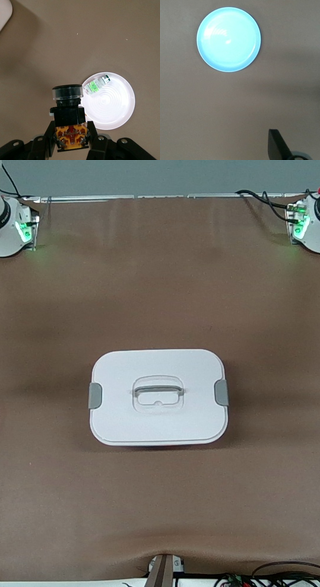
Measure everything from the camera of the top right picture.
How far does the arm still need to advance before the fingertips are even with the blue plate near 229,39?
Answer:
39.6 cm in the pointing direction.
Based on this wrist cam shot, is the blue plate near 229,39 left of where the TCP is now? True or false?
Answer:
false
